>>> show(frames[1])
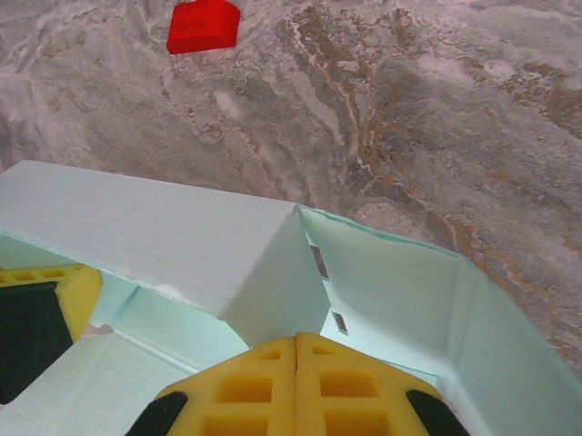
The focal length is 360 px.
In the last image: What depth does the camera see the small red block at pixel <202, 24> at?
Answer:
27.7 centimeters from the camera.
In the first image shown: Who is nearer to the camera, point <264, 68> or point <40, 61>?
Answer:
point <264, 68>
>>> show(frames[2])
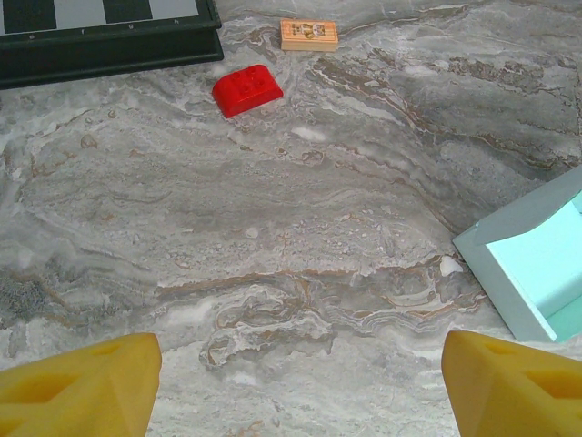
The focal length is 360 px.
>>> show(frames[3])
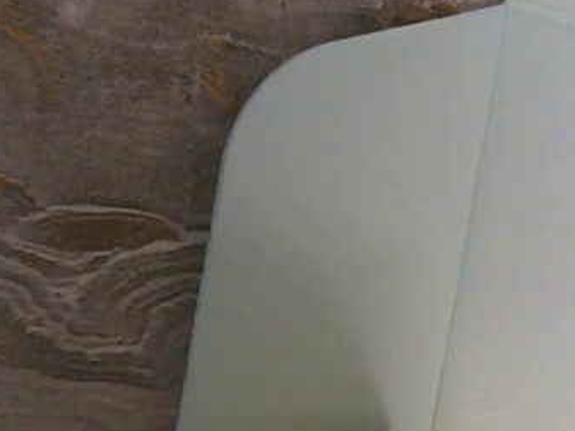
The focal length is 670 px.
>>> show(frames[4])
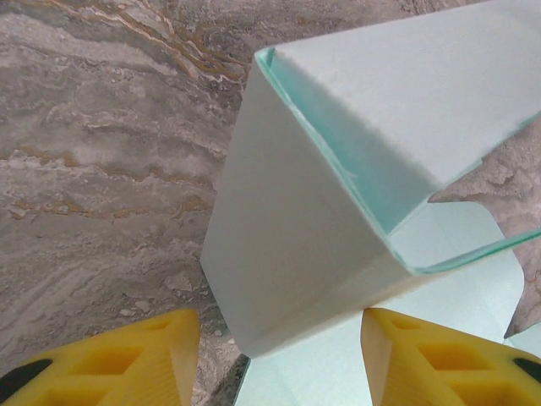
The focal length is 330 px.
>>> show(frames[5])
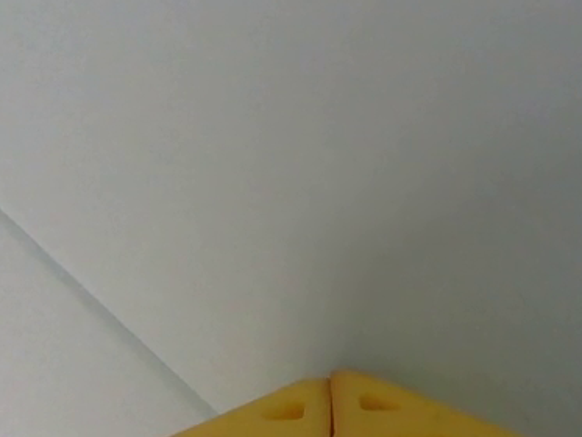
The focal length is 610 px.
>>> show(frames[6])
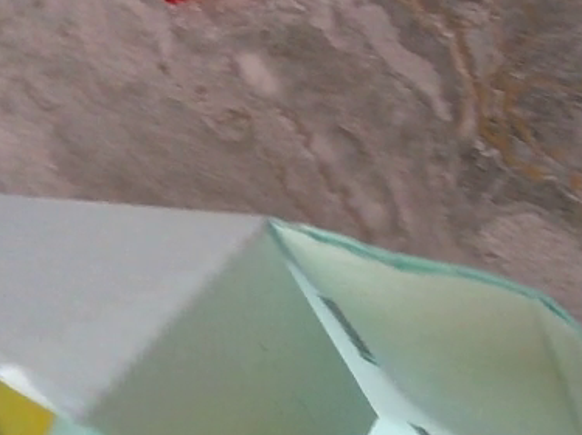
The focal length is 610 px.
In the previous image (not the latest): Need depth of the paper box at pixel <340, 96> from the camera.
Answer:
9.3 centimeters.
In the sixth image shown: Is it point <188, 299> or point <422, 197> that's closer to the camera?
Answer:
Point <188, 299> is nearer the lens.
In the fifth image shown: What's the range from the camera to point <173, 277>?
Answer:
I'd estimate 10.4 centimeters.
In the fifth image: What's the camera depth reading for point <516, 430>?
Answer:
The depth is 9.1 centimeters.
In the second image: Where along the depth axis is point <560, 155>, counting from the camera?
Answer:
Roughly 38.3 centimeters from the viewpoint.
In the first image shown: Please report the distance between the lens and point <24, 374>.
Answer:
Estimated at 16.4 centimeters.
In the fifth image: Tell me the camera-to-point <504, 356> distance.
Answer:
The depth is 9.1 centimeters.
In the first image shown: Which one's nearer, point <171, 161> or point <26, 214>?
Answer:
The closer one is point <26, 214>.
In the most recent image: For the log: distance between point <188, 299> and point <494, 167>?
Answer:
Close to 15.4 centimeters.
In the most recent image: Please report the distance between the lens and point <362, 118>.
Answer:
The depth is 25.5 centimeters.
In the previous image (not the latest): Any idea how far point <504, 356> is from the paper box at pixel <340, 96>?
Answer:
They're about 4.6 centimeters apart.
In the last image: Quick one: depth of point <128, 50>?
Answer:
It's 35.0 centimeters away.
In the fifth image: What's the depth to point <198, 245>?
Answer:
It's about 10.2 centimeters away.
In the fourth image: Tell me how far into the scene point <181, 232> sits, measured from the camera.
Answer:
The camera is 14.0 centimeters from point <181, 232>.
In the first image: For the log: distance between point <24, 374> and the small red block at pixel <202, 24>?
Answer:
Straight line: 25.8 centimeters.
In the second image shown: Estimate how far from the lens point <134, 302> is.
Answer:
Estimated at 27.7 centimeters.
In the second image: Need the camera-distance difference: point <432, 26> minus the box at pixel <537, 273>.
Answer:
9.5 centimeters behind.
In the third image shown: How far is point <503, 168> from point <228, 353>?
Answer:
Just about 4.7 centimeters.
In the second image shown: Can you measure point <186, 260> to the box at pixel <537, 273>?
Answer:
roughly 31.7 centimeters
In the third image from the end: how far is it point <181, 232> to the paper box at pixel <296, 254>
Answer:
Close to 8.1 centimeters.
